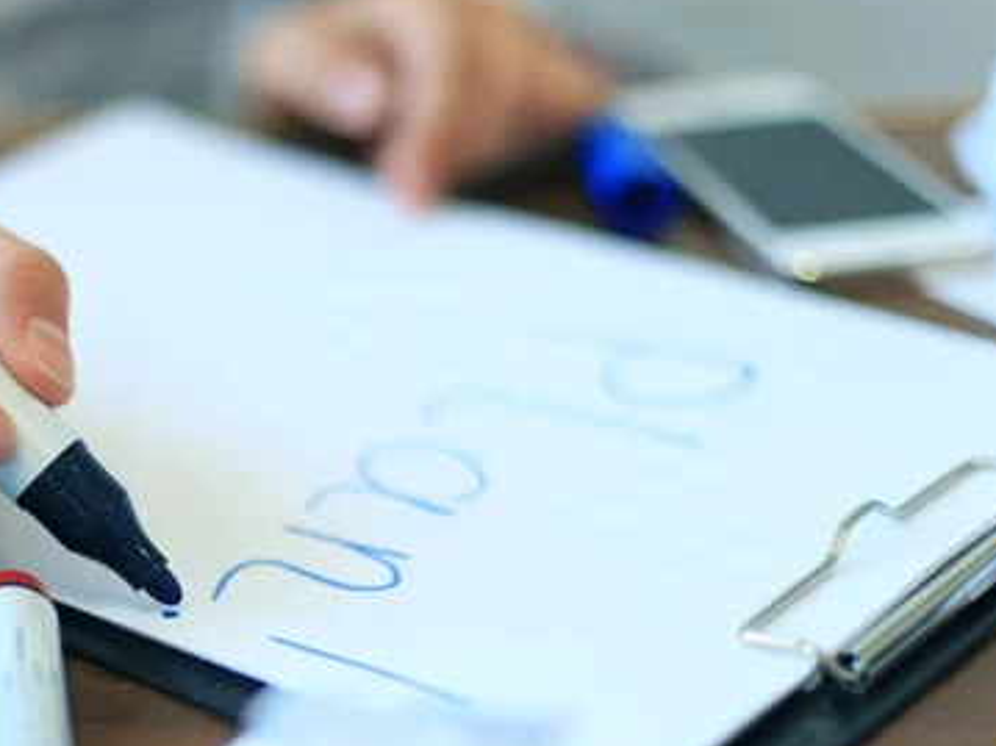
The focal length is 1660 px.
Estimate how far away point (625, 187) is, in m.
0.538
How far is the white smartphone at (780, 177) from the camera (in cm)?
53.9
